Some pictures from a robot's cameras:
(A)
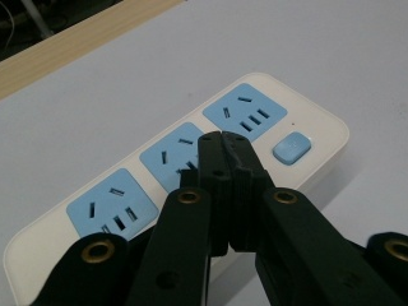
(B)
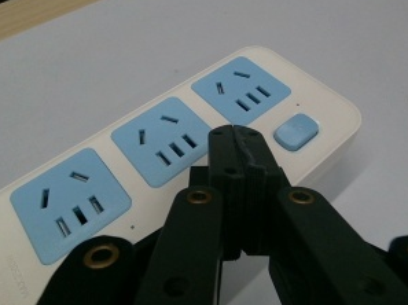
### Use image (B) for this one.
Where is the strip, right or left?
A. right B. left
A

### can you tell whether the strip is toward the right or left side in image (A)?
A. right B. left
B

